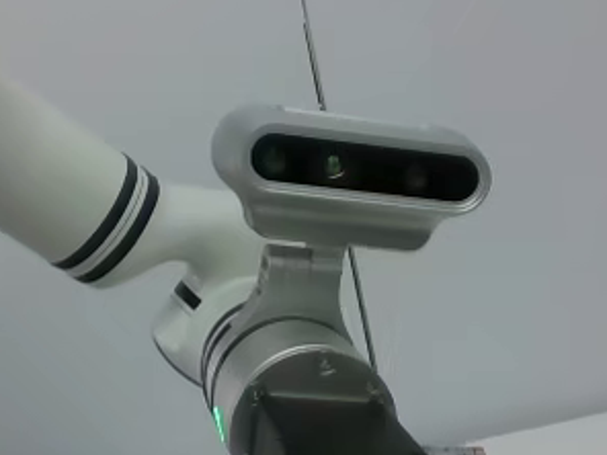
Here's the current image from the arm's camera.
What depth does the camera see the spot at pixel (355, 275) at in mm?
881 mm

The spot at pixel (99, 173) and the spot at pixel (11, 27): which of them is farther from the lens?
the spot at pixel (11, 27)

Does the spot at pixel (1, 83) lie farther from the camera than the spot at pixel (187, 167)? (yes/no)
no

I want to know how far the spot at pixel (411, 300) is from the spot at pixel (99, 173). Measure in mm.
397 mm

